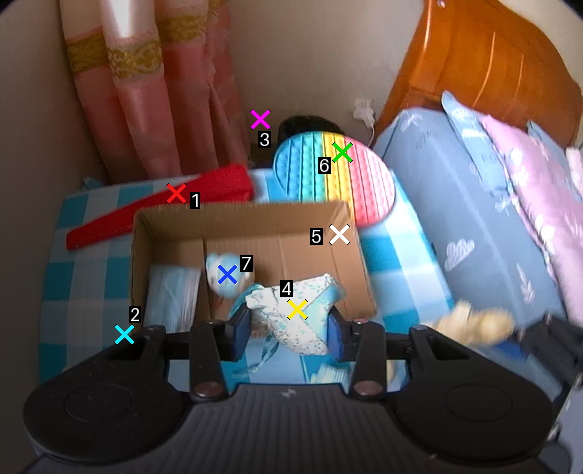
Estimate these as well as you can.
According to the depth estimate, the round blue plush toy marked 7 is 257mm from the camera.
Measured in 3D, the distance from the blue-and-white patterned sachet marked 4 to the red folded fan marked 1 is 269mm.
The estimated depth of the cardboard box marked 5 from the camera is 314mm.
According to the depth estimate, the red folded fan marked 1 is 331mm from the camera.
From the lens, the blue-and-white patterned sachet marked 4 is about 132mm away.
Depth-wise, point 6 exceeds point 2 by 178mm.
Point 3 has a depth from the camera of 1024mm.
